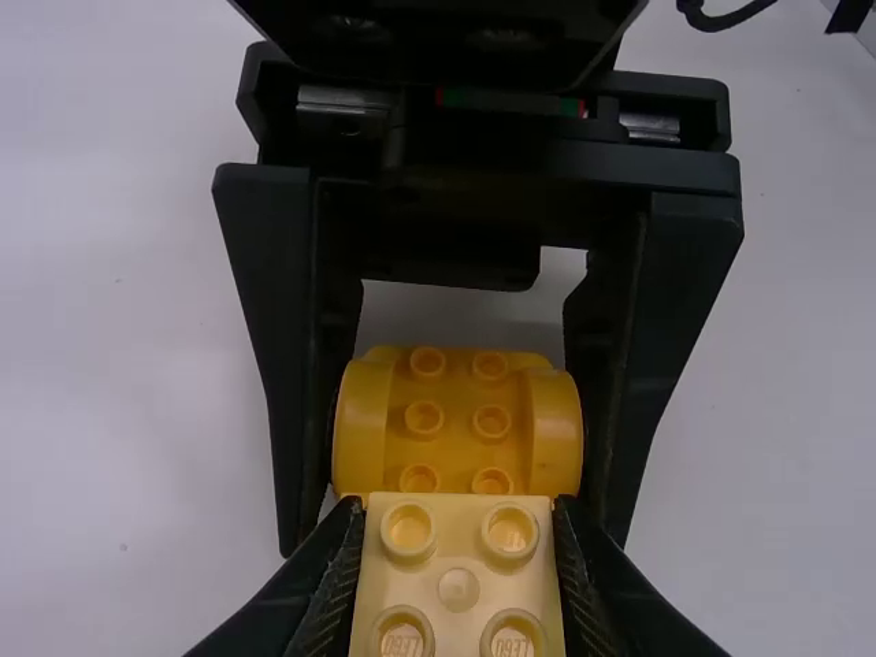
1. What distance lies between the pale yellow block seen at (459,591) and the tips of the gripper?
~1.2 centimetres
